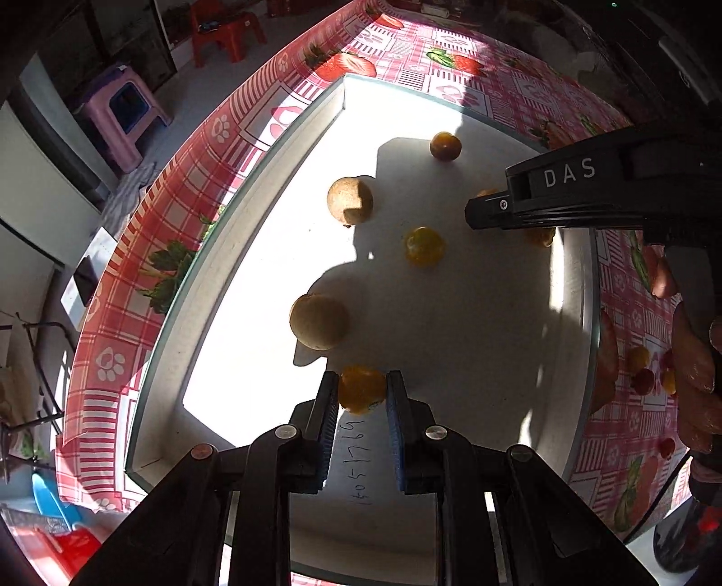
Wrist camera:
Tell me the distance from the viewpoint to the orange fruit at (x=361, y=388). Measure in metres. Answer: It's about 0.11 metres away.
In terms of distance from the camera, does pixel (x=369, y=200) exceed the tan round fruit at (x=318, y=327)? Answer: Yes.
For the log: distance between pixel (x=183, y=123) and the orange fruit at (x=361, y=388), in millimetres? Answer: About 1496 millimetres apart.
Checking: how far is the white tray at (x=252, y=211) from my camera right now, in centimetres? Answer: Roughly 14 centimetres from the viewpoint.
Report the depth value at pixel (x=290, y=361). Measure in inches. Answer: It's roughly 5 inches from the lens.
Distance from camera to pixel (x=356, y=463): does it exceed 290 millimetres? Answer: No.
